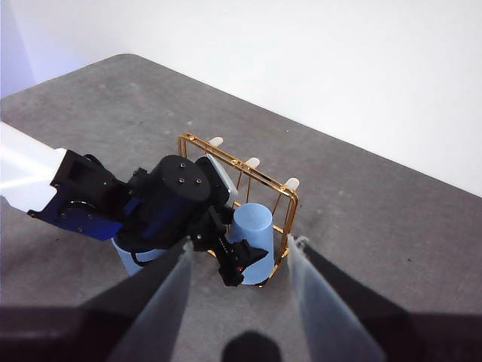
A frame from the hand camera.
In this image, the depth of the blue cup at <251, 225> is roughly eighteen inches.
